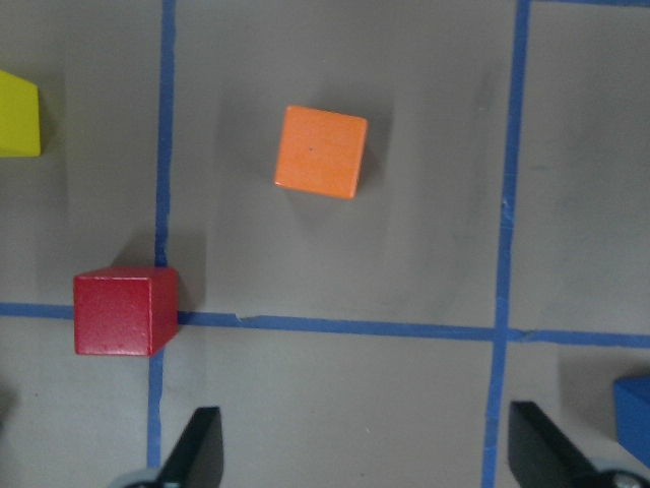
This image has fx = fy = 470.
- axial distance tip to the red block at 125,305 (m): 0.128
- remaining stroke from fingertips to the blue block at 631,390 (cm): 16.0
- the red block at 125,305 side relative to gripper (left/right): left
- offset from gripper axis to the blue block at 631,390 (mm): 198 to the right; 62 down
